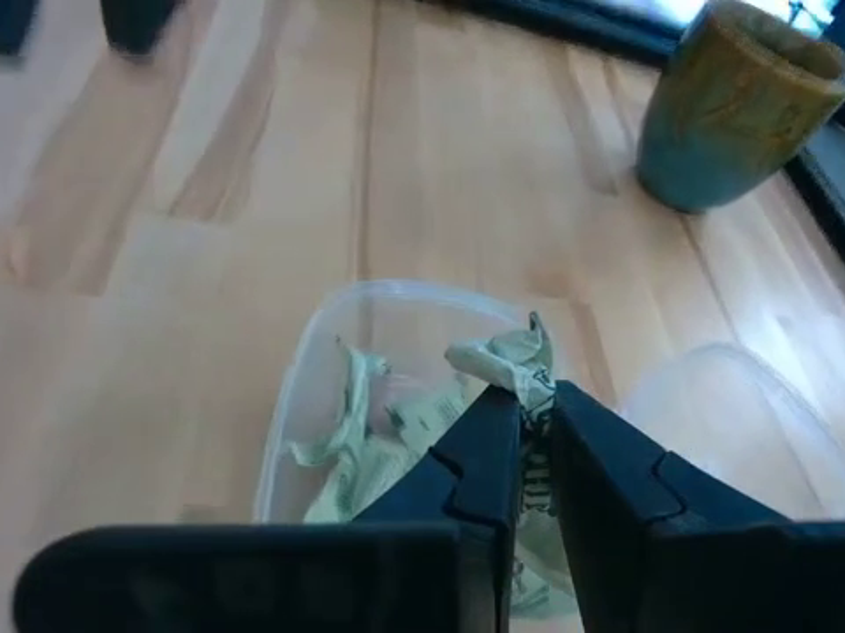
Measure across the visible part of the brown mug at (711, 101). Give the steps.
Actual size ≈ 9.2 cm
Opposite edges: (662, 73), (796, 151)
Size in pixels = √((796 - 662)² + (151 - 73)²) = 155 px
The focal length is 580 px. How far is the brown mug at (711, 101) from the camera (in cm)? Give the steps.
Distance from the camera = focal length × actual size / size in pixels = 580 × 9.2 / 155 = 34.4 cm
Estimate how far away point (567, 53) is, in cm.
49.1
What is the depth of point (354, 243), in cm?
27.7
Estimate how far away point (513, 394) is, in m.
0.100
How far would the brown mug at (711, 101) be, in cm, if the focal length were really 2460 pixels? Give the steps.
Distance from the camera = focal length × actual size / size in pixels = 2460 × 9.2 / 155 = 146.0 cm
